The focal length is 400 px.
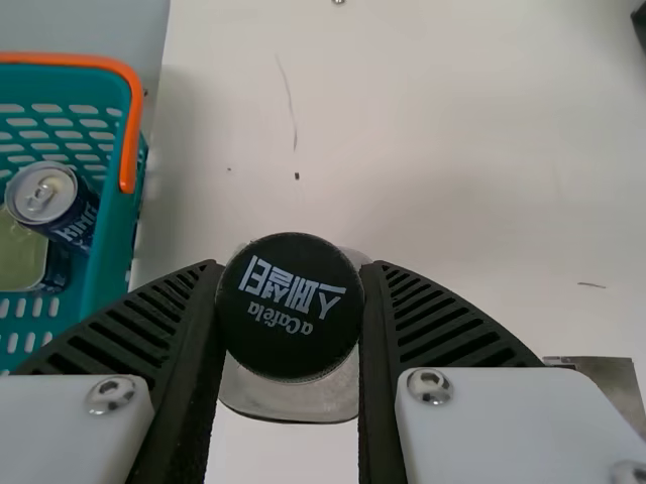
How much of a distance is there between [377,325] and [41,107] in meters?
0.399

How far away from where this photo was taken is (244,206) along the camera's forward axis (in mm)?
328

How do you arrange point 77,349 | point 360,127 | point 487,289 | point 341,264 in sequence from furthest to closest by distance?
1. point 360,127
2. point 487,289
3. point 341,264
4. point 77,349

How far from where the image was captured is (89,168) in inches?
17.26

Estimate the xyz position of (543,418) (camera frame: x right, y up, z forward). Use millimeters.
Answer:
(34, -29, 61)

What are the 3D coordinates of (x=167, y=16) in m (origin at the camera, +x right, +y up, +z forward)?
(-0.173, 0.243, 0.433)

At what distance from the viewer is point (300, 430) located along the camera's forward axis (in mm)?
274

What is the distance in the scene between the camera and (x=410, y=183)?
0.341 meters

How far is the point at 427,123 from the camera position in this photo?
362 millimetres

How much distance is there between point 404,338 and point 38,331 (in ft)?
1.547

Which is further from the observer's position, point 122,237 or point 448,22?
point 448,22

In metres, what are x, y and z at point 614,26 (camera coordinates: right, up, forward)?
(0.306, 0.220, 0.410)

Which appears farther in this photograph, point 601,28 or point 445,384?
point 601,28

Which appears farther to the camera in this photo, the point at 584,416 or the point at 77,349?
the point at 77,349

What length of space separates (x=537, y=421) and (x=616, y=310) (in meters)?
0.323

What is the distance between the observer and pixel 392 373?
78 millimetres

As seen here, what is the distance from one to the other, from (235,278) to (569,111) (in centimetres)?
39.5

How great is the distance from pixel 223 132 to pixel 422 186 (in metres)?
0.182

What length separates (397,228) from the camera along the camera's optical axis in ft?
1.073

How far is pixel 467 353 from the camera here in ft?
0.275

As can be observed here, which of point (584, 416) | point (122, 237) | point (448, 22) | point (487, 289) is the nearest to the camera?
point (584, 416)

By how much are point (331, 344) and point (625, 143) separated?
40.0 centimetres

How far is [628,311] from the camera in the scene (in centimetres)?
31.1
